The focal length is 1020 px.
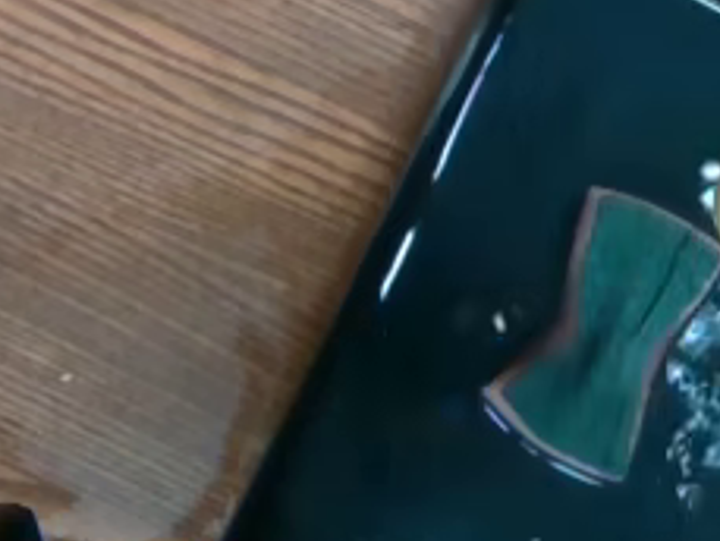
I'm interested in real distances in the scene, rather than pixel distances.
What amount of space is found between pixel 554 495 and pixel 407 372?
0.227 feet

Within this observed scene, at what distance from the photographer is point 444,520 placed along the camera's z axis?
37.0cm

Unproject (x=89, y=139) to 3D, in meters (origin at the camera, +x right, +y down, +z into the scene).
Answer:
(-0.093, -0.047, 0.380)

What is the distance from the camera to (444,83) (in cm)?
37.0

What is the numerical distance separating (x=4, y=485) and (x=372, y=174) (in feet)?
0.540

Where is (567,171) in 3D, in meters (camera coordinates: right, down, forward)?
(0.076, -0.036, 0.365)

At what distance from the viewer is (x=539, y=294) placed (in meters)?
0.366

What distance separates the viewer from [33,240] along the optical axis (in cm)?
38.1

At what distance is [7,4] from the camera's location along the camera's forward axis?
1.251 feet

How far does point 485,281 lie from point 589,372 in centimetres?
5.0

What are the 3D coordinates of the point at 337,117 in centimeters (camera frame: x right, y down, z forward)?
(-0.7, -5.5, 37.4)

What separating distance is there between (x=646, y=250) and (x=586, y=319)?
3.3 centimetres

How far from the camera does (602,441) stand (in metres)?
0.365

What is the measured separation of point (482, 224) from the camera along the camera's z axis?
36.7 centimetres

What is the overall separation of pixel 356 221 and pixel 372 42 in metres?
0.066

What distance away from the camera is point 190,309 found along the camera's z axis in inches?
14.86

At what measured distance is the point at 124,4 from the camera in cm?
37.9

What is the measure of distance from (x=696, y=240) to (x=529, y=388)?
0.266 feet
